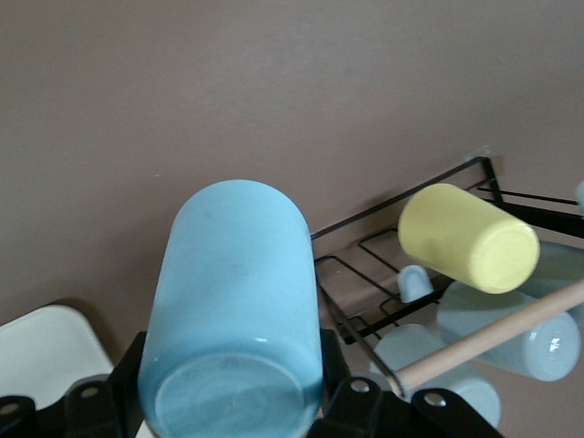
[request] With two side-by-side cameras at this spot, which would have the bigger pixel offset between views: the yellow cup at 458,235 or the light blue cup at 231,369?
[reply] The light blue cup
[request] If the yellow cup at 458,235 drifted to the right in the image and the light blue cup at 231,369 didn't move, would the two get closer horizontally?
[reply] No
[request] Going from the bottom of the image toward the top, which do you get to later: the light blue cup at 231,369 or the yellow cup at 458,235?
[reply] The yellow cup
[request] Would a student be correct in claiming the camera is closer to the yellow cup at 458,235 than to the light blue cup at 231,369?
[reply] No
[request] Cropping in from just one edge, from which edge, bottom or top, would the light blue cup at 231,369 survive longer than the yellow cup at 458,235?
[reply] Top
[request] A vertical partition drawn in the image halfway between the light blue cup at 231,369 and the yellow cup at 458,235 splits the picture in two. Which part holds the light blue cup at 231,369: left or right?
[reply] Left
